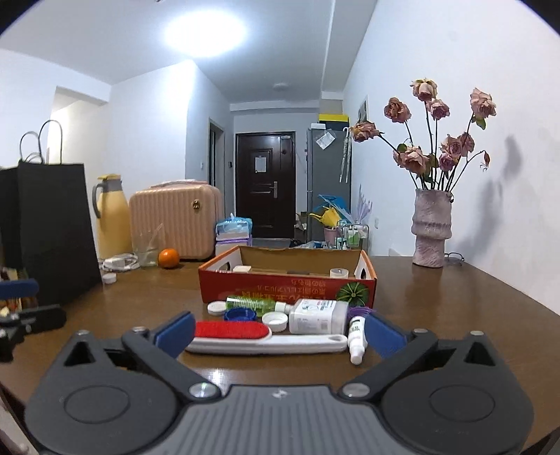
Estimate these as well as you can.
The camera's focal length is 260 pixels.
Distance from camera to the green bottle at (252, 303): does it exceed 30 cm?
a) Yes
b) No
a)

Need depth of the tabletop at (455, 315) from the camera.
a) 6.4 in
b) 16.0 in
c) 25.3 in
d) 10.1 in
b)

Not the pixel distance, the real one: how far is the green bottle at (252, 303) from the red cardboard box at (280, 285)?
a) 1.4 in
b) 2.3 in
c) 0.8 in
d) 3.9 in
b)

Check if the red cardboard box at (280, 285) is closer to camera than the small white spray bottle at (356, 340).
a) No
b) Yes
a)

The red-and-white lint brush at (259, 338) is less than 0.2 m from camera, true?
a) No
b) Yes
a)

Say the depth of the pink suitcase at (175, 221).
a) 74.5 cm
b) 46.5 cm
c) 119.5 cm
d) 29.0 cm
a)

